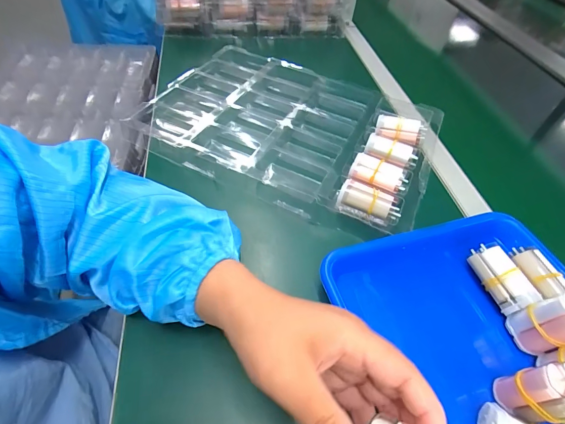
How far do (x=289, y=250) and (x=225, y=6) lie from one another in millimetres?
586

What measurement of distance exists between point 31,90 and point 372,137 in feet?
2.26

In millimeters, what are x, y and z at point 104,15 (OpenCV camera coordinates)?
(-683, -755, 1224)

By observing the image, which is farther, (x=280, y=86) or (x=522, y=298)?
(x=280, y=86)

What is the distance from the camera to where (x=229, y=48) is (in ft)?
2.03

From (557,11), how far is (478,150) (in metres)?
0.86

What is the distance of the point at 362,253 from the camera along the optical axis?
1.090ft

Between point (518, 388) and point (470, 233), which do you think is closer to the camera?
point (518, 388)

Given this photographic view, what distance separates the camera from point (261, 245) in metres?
0.35

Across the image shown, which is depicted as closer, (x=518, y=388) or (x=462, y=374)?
(x=518, y=388)

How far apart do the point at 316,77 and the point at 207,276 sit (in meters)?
0.46

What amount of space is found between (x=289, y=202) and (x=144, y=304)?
20.6 centimetres

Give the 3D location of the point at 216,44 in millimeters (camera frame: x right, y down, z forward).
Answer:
(-140, -358, 681)

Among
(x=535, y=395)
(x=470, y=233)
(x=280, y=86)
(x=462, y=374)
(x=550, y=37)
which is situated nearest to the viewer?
(x=535, y=395)

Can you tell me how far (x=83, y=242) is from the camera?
0.27 metres

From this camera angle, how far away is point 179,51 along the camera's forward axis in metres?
0.69

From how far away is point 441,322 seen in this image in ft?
1.07

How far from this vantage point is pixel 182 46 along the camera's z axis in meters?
0.69

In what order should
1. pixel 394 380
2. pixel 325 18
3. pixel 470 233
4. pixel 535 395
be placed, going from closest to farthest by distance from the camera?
1. pixel 394 380
2. pixel 535 395
3. pixel 470 233
4. pixel 325 18

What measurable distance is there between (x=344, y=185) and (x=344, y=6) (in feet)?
1.78

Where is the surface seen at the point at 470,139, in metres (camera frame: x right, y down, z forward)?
(1.236, -0.474, 2.090)

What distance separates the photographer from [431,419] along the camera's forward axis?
0.560 ft

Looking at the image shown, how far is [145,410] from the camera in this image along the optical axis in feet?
0.94
